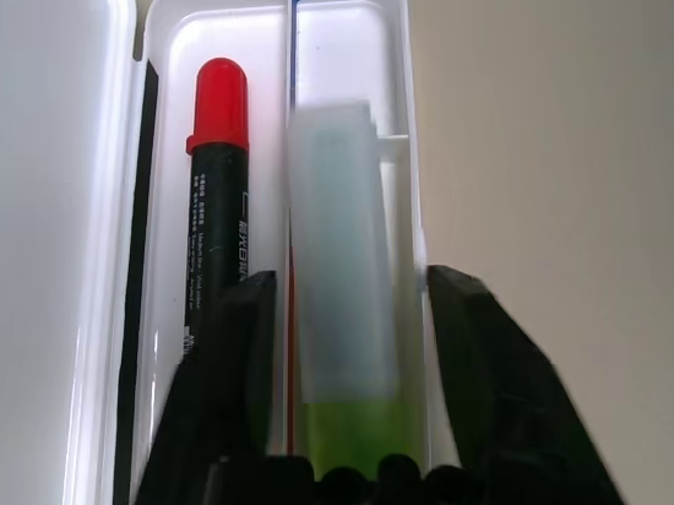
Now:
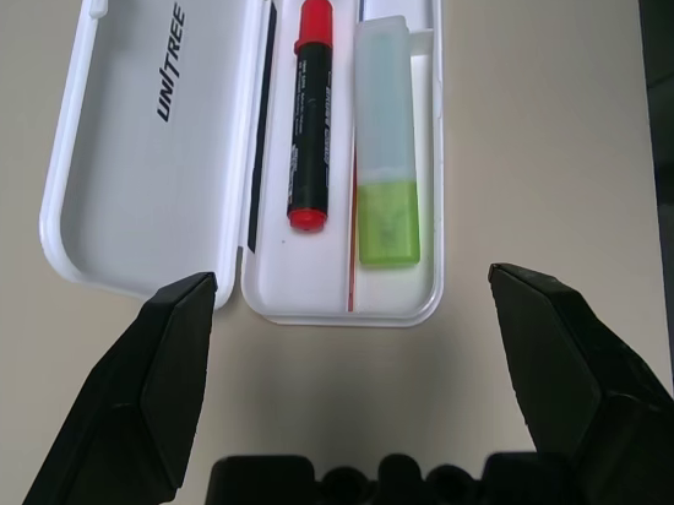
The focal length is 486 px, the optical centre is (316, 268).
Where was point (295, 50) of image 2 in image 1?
[189, 150]
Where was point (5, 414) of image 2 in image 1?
out of view
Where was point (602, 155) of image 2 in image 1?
[650, 341]
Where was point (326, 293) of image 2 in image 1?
out of view
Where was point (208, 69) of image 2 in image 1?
[30, 198]
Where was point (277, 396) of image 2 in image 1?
out of view
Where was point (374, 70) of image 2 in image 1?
[317, 205]
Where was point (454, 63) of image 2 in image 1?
[432, 175]
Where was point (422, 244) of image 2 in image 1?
hidden
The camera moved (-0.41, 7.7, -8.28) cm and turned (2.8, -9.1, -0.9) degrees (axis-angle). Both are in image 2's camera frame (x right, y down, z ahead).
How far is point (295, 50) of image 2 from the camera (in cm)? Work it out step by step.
Same point in image 1: (189, 150)
Lens distortion: small
With the camera's turn undone = (189, 150) rotated by (-2.8, 9.1, 0.9) degrees = (271, 176)
Parallax in y = 176 - 50 = 126 px
Pixels from centre = 176 - 268 = -92 px
Depth = (focal length · move down - pixels from centre · move ahead) / parallax = (486 · 7.7 - (-92) · (-8.28)) / 126 = (3742.2 - 761.76) / 126 = 2980.44 / 126 = 23.7 cm
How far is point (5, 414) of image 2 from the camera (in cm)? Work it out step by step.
Same point in image 1: out of view, so can't triangulate
Depth by eye ≈ 22.6 cm
